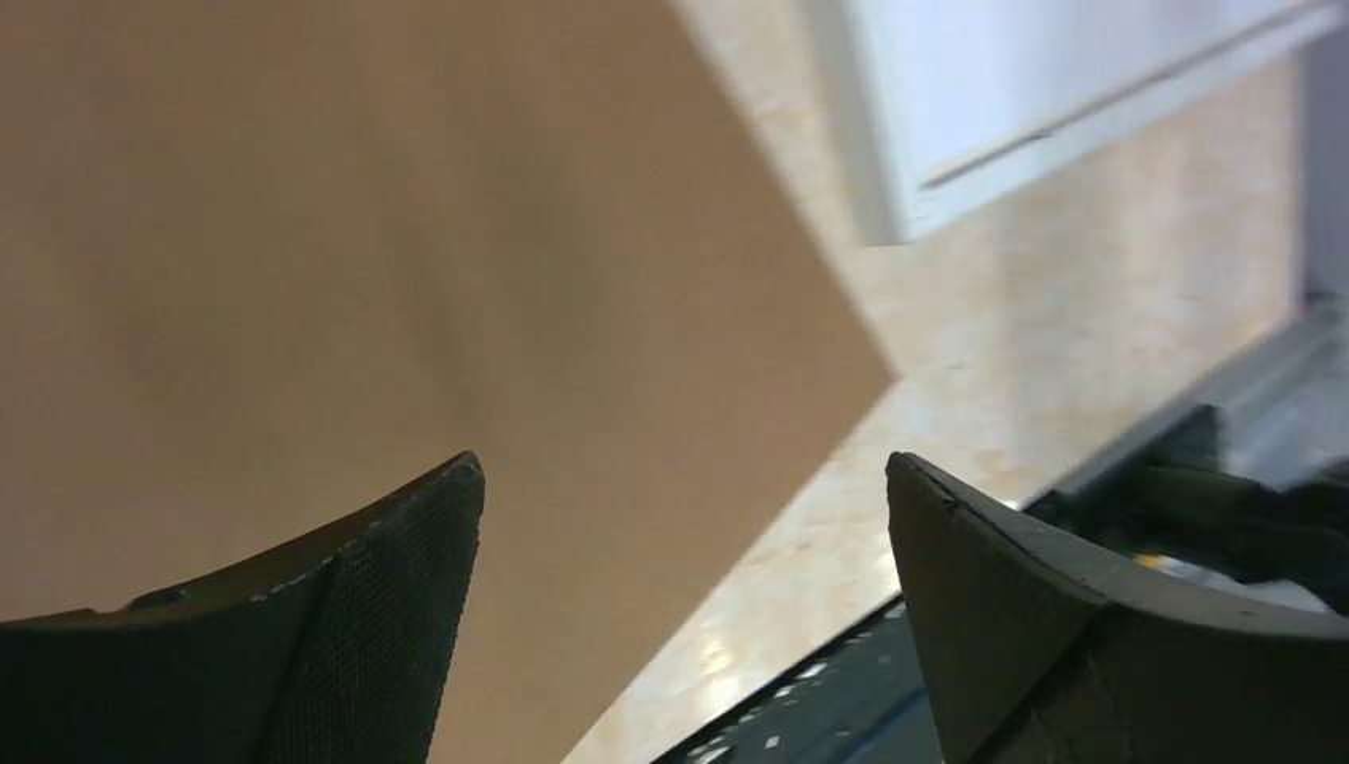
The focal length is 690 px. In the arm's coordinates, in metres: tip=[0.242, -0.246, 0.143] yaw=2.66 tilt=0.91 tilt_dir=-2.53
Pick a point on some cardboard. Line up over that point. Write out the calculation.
Cardboard: pixel (400, 229)
Where the gripper would land: (516, 407)
Gap right in the picture ≈ -0.039 m
Gap up in the picture ≈ 0.062 m
Picture right, in the arm's axes = (cos(yaw), sin(yaw)) = (cos(2.66), sin(2.66)) = (-0.886, 0.463)
Picture up, in the arm's axes = (-sin(yaw), cos(yaw)) = (-0.463, -0.886)
Move = gap right × picture right + gap up × picture up = -0.039 × (-0.886, 0.463) + 0.062 × (-0.463, -0.886) = (0.006, -0.073) m
Goal = tip + move = (0.242, -0.246) + (0.006, -0.073) = (0.248, -0.319) m
Distance to move = √(0.006² + (-0.073)²) = 0.073 m
Lined up to begin with (within 0.02 m)? 0.073 ≥ 0.02, so no
